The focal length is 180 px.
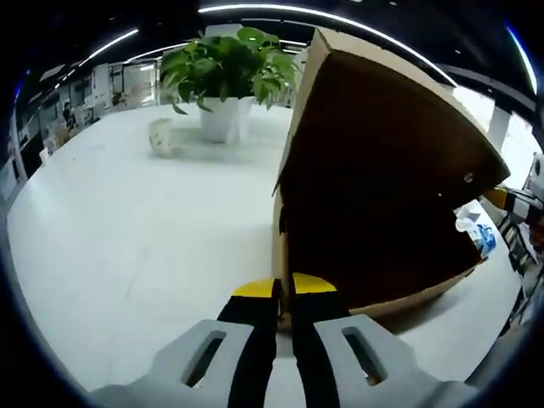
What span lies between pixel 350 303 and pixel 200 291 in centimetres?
17.3

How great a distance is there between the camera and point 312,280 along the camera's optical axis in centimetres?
9.6

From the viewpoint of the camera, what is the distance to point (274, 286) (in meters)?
0.093

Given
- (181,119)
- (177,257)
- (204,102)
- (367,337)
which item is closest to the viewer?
(367,337)

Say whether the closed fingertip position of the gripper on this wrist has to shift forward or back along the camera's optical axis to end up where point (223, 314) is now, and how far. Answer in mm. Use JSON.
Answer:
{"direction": "back", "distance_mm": 60}

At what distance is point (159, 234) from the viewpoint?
213mm

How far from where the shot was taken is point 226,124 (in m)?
0.425

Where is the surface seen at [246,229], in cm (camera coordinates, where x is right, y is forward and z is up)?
(-4.7, 24.6, -4.7)

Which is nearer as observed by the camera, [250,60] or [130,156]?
[250,60]

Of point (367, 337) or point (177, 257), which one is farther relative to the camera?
point (177, 257)

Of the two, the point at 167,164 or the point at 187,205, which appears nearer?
the point at 187,205

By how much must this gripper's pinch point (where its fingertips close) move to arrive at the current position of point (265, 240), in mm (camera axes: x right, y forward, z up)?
(-16, 112, -8)

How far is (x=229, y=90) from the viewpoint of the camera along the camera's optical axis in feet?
1.149

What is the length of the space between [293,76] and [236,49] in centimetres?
19.5

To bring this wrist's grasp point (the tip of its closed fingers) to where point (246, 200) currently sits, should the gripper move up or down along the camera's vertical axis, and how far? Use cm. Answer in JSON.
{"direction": "up", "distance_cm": 4.4}

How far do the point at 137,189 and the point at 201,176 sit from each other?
14.1cm

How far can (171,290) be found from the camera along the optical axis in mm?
158

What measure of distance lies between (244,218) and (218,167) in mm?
158

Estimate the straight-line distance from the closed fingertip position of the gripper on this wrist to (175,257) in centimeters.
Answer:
14.8

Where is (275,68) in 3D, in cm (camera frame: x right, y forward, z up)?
(-1.0, 39.2, 34.0)

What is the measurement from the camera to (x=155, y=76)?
3.548 meters

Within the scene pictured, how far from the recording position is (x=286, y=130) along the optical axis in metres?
0.596

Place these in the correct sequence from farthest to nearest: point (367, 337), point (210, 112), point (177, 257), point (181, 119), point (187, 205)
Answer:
point (181, 119) → point (210, 112) → point (187, 205) → point (177, 257) → point (367, 337)

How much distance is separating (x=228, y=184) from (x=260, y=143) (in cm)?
20.7

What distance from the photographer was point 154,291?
0.149m

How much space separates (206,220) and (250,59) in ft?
1.175

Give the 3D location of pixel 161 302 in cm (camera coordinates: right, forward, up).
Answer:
(-13.3, 14.3, -11.9)
